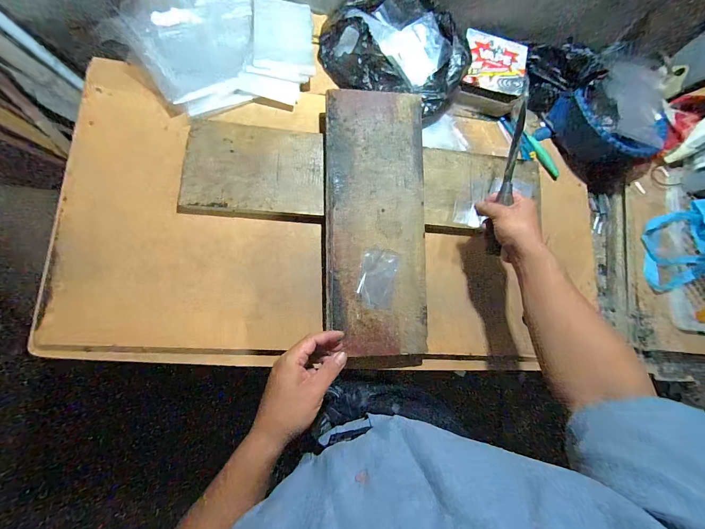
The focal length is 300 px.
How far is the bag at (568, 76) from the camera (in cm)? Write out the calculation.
Edges: (526, 72), (605, 72)
Real size: about 16.7 cm
Apparent size = 605 - 526 = 79 px
Distance from the camera = focal length * real size / apparent size = 300 * 16.7 / 79 = 63.4 cm
